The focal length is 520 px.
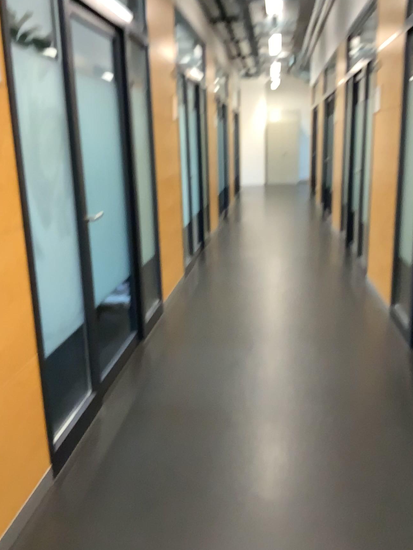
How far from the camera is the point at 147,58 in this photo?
3803mm

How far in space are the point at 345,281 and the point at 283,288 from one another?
0.62 m

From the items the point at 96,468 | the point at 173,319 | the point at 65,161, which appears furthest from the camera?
the point at 173,319

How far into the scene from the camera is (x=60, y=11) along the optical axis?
224 centimetres

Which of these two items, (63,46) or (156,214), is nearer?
(63,46)

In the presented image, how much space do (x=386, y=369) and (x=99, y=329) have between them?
6.70 feet

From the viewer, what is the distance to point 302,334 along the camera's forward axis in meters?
3.68

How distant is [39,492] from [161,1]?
359 cm

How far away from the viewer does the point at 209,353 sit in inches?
134

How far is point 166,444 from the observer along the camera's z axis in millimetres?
2409

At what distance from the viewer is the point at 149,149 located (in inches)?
156

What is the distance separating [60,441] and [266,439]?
0.94 meters

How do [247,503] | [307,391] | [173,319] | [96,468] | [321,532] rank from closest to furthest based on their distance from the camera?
[321,532], [247,503], [96,468], [307,391], [173,319]

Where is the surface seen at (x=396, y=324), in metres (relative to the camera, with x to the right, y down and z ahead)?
(1.35, 0.35, 3.68)

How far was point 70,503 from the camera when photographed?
2.04 m

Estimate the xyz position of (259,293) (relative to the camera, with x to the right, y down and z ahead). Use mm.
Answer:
(479, 165, 4663)

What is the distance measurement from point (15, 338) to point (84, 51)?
283 centimetres

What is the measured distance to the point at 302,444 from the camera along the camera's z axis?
7.85ft

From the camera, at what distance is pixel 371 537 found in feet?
6.03

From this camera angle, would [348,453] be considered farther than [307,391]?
No

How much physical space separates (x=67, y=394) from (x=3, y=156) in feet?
4.86

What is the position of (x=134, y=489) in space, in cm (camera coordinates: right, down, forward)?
(-29, 87, 211)

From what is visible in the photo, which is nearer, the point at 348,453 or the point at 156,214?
the point at 348,453
